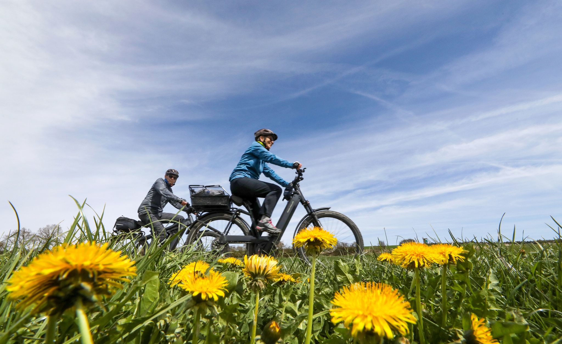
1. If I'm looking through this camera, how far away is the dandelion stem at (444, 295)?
34.8 centimetres
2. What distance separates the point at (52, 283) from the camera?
25.6 centimetres
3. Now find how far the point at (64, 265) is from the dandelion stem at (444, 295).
32.0 centimetres
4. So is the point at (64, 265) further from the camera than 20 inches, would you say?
No
